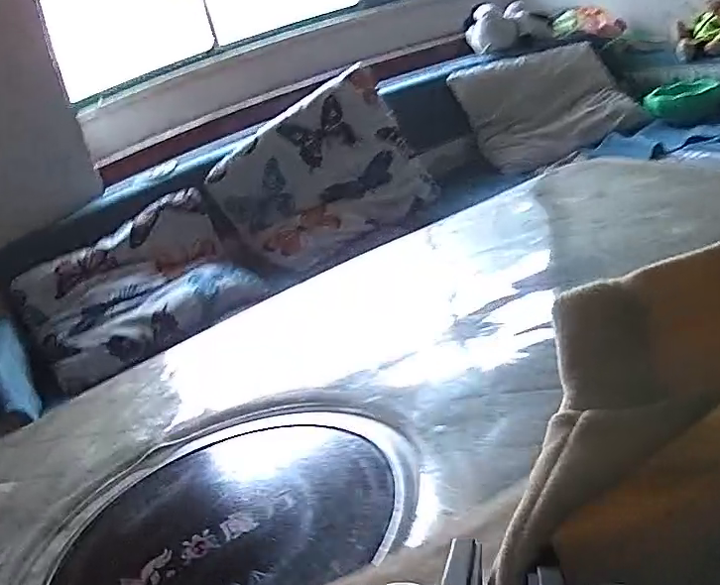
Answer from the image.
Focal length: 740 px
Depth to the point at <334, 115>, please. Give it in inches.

84.7

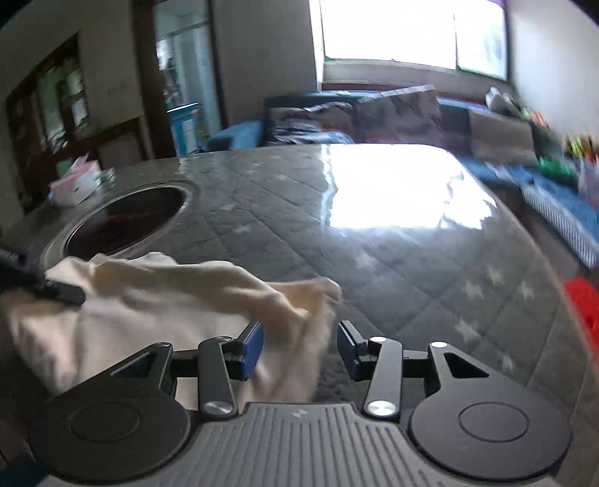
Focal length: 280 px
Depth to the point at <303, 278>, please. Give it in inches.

9.3

